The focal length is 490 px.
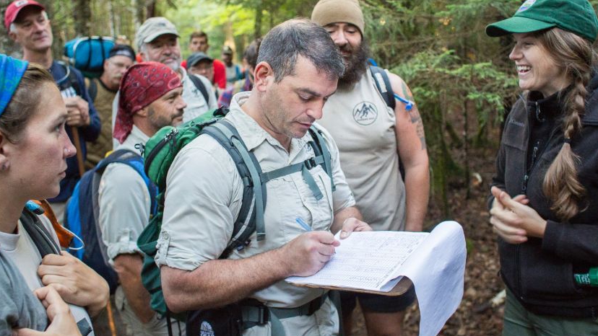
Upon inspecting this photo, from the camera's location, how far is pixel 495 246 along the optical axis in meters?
6.37

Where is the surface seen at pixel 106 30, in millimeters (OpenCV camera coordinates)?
(-8343, -5972, 20882)

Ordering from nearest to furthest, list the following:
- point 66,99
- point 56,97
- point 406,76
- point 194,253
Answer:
1. point 56,97
2. point 194,253
3. point 66,99
4. point 406,76

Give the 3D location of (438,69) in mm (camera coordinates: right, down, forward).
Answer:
(1415, -999, 4879)

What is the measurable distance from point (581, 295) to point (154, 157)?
7.34ft

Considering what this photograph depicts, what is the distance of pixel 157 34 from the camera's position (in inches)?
211

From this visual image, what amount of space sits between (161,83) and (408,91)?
6.03 ft

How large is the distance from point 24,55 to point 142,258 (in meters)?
2.84

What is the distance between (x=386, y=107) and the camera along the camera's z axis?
3.59 meters

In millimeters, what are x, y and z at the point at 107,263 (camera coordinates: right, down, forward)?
(-1300, 647, 3315)

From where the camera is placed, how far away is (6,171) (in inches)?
61.3

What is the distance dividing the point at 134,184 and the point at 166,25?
3.10 metres

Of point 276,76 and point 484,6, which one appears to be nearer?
point 276,76

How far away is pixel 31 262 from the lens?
174 centimetres

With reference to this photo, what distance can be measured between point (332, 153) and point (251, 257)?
2.90ft

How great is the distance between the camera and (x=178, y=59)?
18.1ft

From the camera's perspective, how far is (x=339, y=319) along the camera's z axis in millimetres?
2676

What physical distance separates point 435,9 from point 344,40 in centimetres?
231

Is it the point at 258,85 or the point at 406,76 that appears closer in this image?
the point at 258,85

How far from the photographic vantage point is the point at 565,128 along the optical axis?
96.3 inches

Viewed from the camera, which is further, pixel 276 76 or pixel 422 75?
pixel 422 75

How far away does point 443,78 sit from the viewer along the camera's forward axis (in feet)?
16.9

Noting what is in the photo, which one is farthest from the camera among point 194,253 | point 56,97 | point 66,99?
point 66,99
